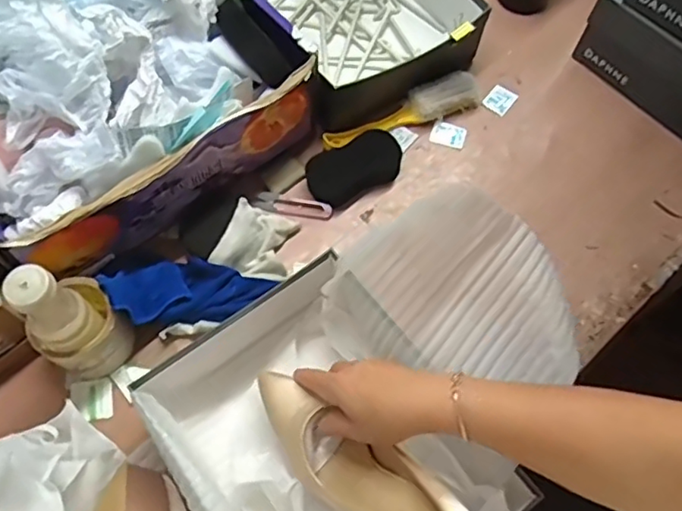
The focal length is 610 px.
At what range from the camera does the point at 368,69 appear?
83.9 centimetres

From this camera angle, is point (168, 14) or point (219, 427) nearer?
point (219, 427)

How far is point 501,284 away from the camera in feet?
1.813

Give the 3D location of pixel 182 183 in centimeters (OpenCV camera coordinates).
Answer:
(-18.0, -8.2, 67.8)

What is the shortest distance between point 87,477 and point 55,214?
0.253 m

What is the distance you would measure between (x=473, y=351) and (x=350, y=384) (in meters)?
0.148

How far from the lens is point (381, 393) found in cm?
48.6

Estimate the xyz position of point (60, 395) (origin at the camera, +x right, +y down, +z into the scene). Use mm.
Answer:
(-323, 161, 688)

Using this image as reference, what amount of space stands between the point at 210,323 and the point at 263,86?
0.279 meters

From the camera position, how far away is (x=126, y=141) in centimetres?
60.8

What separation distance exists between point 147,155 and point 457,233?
322mm

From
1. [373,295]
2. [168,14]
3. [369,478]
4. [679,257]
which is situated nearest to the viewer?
[369,478]

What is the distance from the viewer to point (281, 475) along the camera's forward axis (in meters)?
0.560

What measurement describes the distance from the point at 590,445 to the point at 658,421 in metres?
0.045

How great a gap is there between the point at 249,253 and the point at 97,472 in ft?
0.917

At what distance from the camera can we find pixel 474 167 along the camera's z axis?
80.8 centimetres

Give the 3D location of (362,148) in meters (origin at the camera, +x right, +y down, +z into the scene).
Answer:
(0.027, -0.143, 0.801)

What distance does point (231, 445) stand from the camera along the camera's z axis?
0.603 meters

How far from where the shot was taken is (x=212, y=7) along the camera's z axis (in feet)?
2.201

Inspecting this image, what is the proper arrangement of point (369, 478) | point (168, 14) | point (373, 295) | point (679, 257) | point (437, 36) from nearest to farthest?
1. point (369, 478)
2. point (373, 295)
3. point (168, 14)
4. point (679, 257)
5. point (437, 36)

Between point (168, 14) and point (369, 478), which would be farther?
point (168, 14)

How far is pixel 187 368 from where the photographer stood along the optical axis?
68.4cm

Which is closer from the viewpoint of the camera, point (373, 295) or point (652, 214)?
point (373, 295)
